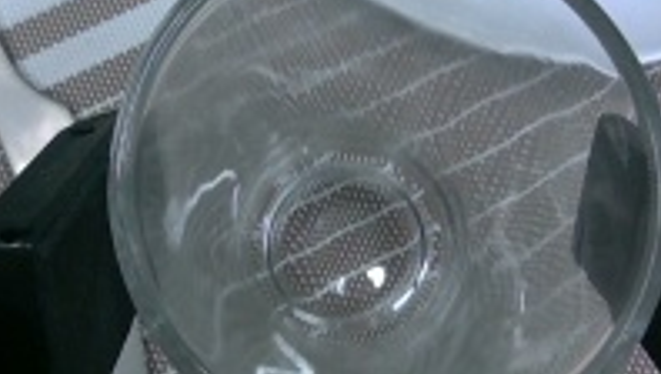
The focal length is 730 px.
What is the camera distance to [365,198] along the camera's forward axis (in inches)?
7.31

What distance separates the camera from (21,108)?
0.667 ft

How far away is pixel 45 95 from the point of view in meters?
0.204

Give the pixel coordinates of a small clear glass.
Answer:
[385,188]

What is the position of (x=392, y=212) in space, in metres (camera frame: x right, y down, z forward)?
(0.015, 0.006, 0.185)

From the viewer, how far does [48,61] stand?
0.682ft

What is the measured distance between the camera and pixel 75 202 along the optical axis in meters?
0.079

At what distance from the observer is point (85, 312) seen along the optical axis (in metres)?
0.082

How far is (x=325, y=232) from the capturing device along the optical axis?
0.609 feet

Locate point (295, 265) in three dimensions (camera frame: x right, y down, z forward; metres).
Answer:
(-0.009, 0.020, 0.184)

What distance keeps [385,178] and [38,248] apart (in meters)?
0.122

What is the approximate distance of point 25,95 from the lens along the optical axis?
0.669 ft
